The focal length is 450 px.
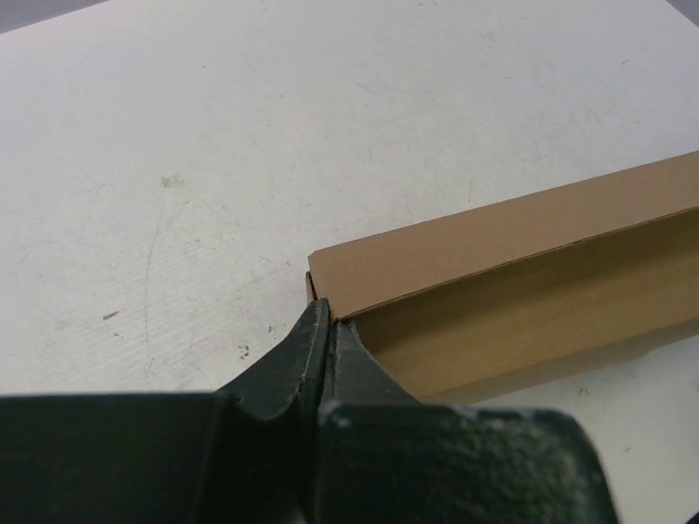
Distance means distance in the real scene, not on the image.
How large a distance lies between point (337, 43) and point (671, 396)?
0.458 metres

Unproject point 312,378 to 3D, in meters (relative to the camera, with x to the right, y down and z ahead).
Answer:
(-0.007, 0.023, 0.086)

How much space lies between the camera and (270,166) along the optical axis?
416 millimetres

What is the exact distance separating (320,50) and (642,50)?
1.214 feet

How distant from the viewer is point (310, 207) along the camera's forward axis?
0.401m

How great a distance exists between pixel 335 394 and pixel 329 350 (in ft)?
0.092

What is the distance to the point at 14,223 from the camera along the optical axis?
37.7 cm

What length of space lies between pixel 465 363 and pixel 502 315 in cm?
2.8

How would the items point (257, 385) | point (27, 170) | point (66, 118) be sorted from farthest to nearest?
point (66, 118)
point (27, 170)
point (257, 385)

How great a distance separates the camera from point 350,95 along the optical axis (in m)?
0.458

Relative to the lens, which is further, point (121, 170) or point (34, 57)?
point (34, 57)

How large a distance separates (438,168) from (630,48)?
0.972 ft

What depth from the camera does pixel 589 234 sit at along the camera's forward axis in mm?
164

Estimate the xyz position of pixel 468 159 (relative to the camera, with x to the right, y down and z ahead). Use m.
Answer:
(0.116, -0.100, 0.434)

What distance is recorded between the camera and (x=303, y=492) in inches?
2.50

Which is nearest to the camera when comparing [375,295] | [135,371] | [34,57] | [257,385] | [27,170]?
[257,385]

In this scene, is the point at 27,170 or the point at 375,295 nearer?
the point at 375,295

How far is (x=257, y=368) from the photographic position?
0.091 meters

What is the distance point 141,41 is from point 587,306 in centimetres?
49.8

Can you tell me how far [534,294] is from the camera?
7.84 inches

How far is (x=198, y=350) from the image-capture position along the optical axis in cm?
34.4

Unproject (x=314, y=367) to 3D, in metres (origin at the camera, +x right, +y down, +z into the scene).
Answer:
(-0.007, 0.022, 0.092)

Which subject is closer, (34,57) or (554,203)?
(554,203)
